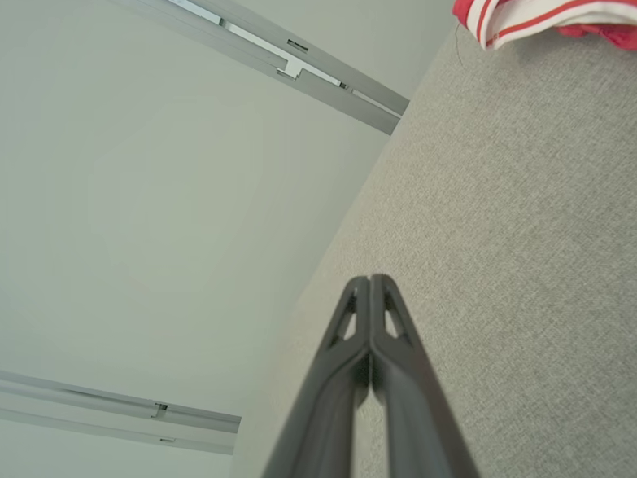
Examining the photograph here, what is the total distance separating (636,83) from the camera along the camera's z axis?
164 mm

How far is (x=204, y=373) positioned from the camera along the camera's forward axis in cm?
108.7

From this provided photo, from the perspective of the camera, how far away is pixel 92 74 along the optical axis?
0.67m

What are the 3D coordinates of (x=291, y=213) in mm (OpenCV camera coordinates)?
(-54, -51, 839)

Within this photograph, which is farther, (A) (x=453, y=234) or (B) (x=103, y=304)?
(B) (x=103, y=304)

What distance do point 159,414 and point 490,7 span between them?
123.2 cm

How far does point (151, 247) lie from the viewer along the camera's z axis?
0.86 meters

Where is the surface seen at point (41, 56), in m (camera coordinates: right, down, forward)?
(-0.421, -0.277, 0.648)

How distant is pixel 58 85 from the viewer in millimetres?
673

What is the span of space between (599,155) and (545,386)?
106 mm

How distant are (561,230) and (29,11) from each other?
2.493 ft

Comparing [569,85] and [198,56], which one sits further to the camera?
[198,56]

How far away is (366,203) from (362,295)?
0.35 meters

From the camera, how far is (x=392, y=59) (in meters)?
0.69

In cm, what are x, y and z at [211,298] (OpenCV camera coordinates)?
(-24.6, 13.8, 94.8)

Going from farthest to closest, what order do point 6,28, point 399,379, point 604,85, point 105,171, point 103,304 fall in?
point 103,304 → point 105,171 → point 6,28 → point 604,85 → point 399,379

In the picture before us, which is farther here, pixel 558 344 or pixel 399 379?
pixel 558 344

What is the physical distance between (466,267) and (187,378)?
102.8 cm

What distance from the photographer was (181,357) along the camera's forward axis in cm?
104.9

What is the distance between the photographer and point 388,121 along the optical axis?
74.4 centimetres

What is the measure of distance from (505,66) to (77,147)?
71.3cm

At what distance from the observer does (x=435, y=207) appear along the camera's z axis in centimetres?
28.4

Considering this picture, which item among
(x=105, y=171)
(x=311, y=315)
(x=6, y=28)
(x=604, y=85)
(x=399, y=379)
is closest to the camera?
(x=399, y=379)
